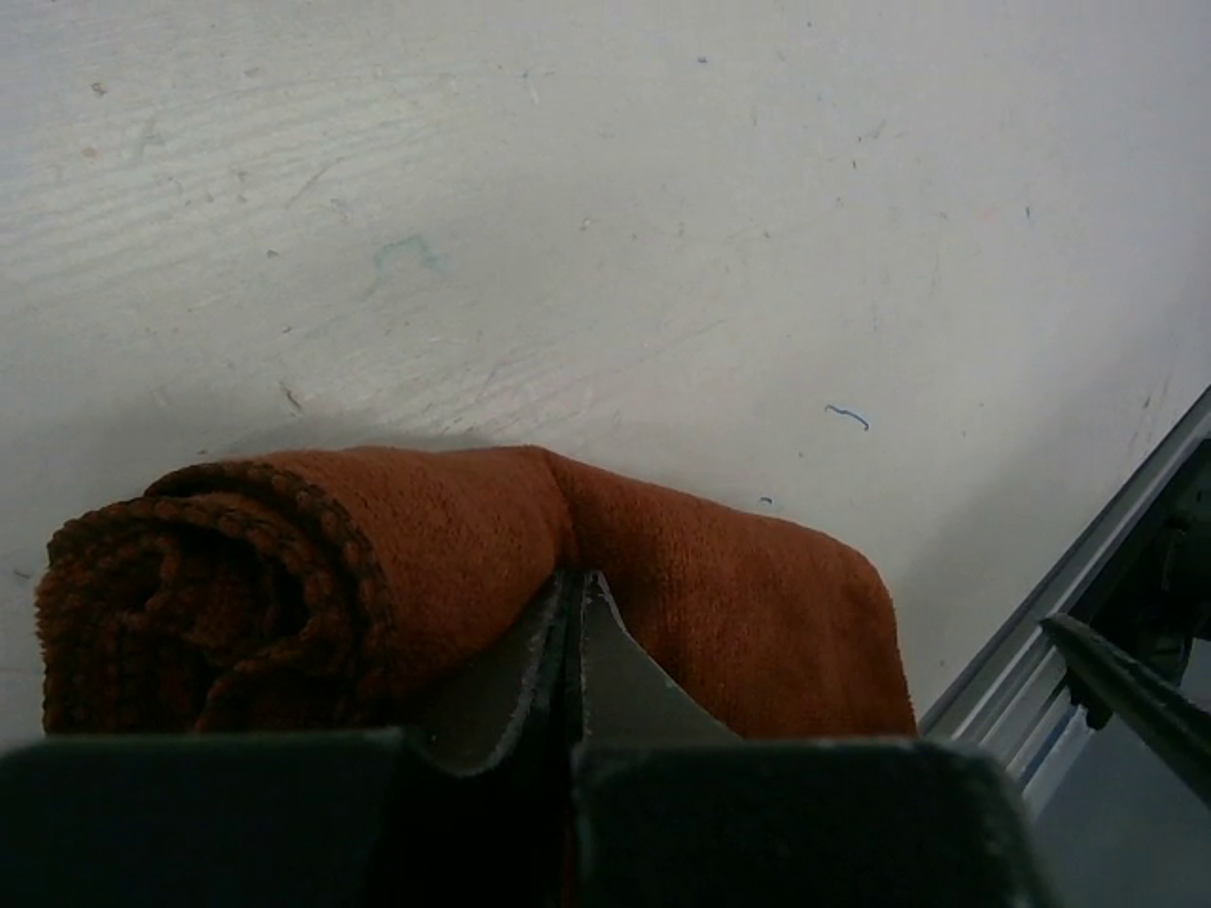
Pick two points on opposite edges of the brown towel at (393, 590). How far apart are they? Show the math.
Physical size ≈ 16.1 cm
Opposite edges: (40, 588), (886, 594)
Size in the image = √((886 − 40)² + (594 − 588)²) = 846 px
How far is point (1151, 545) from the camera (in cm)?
38.9
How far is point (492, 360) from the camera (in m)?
0.16
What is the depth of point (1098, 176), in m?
0.33
